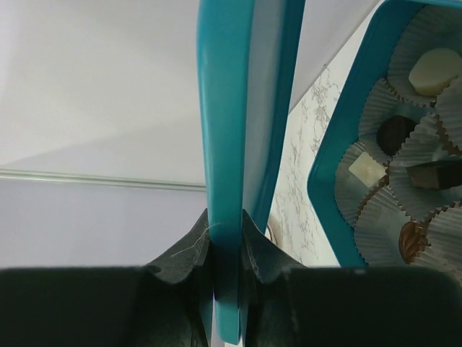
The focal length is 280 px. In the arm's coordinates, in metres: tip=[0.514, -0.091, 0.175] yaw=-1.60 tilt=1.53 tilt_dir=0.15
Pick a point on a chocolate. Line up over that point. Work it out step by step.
Chocolate: at (393, 131)
Going straight down, the gripper lands at: (446, 230)
Offset right in the picture ≈ -0.011 m
Offset up in the picture ≈ 0.087 m
Picture right, in the arm's axes = (cos(yaw), sin(yaw)) = (cos(-1.60), sin(-1.60)) = (-0.029, -1.000)
Picture up, in the arm's axes = (-sin(yaw), cos(yaw)) = (1.000, -0.029)
Move = offset right × picture right + offset up × picture up = -0.011 × (-0.029, -1.000) + 0.087 × (1.000, -0.029) = (0.087, 0.008) m
New position = tip + move = (0.514, -0.091) + (0.087, 0.008) = (0.601, -0.083) m
Distance to move = √(0.087² + 0.008²) = 0.087 m
Already lined up (within 0.02 m)? 0.087 ≥ 0.02, so no
